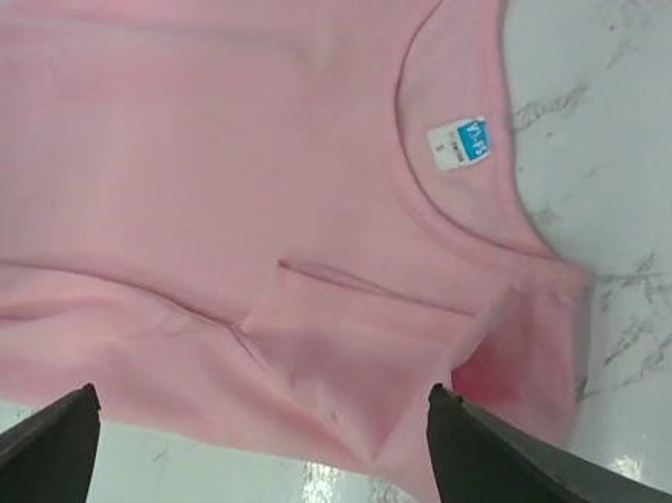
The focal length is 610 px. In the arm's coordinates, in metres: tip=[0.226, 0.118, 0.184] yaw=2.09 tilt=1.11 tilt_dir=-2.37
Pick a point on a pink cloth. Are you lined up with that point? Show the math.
Pink cloth: pixel (164, 190)
Where the gripper would land if it went straight down: (414, 416)
Offset right in the picture ~ -0.158 m
Offset up in the picture ~ 0.148 m
Picture right, in the arm's axes = (cos(yaw), sin(yaw)) = (cos(2.09), sin(2.09)) = (-0.496, 0.868)
Picture up, in the arm's axes = (-sin(yaw), cos(yaw)) = (-0.868, -0.496)
Move = offset right * picture right + offset up * picture up = -0.158 * (-0.496, 0.868) + 0.148 * (-0.868, -0.496) = (-0.050, -0.211) m
New position = tip + move = (0.226, 0.118) + (-0.050, -0.211) = (0.176, -0.093) m
Distance to move = sqrt((-0.050)**2 + (-0.211)**2) = 0.217 m
Lined up (within 0.02 m)? 0.217 >= 0.02, so no
